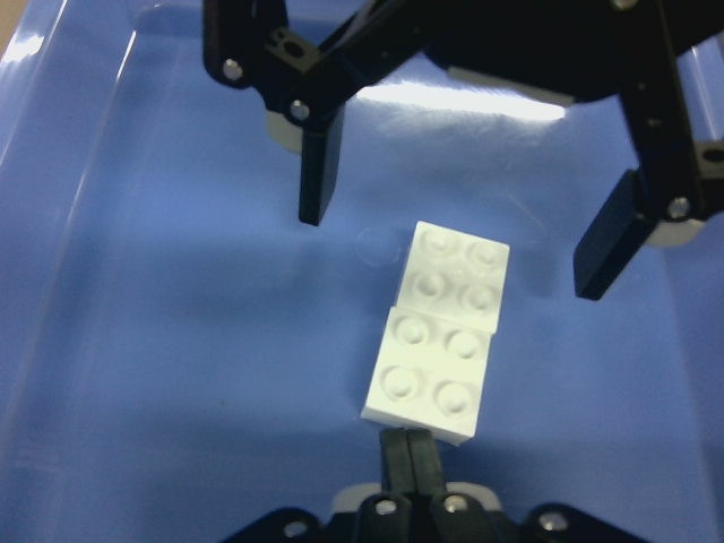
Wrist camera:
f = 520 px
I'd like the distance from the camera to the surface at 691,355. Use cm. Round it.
About 18 cm from the camera.

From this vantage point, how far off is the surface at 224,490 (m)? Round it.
Depth: 0.15 m.

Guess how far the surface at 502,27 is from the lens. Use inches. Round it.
Its depth is about 4 in.

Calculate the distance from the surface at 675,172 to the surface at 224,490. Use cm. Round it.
About 15 cm, straight-line.

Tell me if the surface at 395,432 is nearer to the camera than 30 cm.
Yep

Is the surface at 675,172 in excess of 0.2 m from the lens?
Nope

